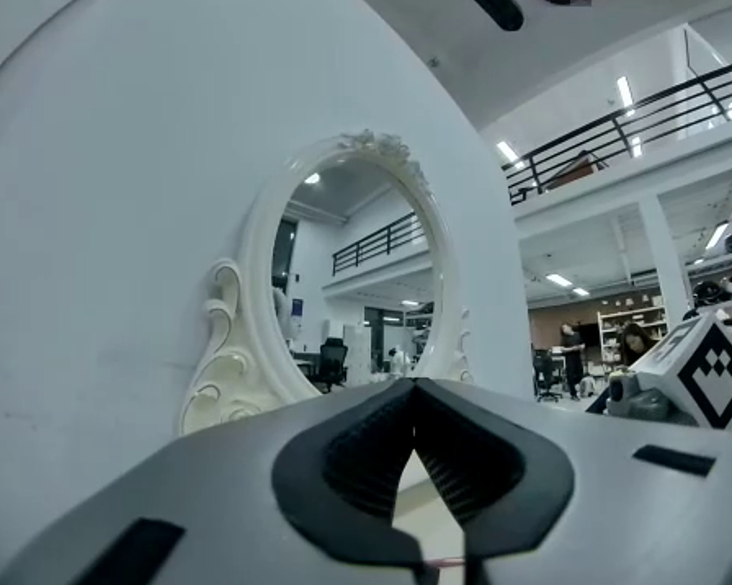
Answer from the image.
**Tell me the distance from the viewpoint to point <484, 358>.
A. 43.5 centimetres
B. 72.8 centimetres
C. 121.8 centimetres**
B.

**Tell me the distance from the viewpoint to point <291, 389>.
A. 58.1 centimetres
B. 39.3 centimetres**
B.

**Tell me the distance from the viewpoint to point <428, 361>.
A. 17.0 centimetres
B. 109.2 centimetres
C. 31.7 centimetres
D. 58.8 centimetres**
D.

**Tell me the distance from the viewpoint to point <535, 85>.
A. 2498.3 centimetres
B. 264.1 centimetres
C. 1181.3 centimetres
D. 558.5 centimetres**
B.

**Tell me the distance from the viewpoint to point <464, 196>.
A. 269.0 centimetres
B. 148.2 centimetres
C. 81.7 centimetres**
C.

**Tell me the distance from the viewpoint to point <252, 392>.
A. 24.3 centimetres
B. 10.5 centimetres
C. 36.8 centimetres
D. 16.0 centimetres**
C.

